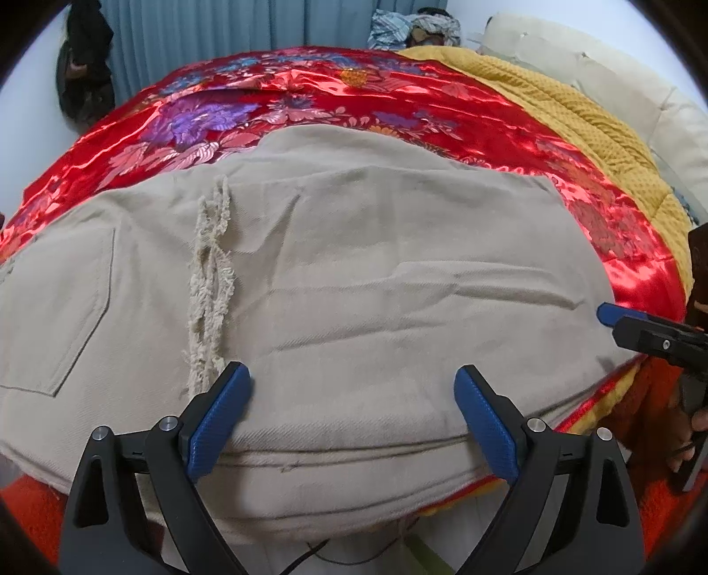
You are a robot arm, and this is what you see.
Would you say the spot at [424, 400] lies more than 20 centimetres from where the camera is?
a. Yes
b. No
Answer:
b.
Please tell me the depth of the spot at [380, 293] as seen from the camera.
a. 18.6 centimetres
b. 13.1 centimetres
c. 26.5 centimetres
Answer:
b.
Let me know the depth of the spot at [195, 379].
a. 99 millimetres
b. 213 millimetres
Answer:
a.
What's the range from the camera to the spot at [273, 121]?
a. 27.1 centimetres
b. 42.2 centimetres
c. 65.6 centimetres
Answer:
a.
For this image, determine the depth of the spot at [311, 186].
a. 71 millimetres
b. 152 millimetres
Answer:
b.
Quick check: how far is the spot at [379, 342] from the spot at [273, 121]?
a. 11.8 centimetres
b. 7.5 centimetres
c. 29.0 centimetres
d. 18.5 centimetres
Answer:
c.
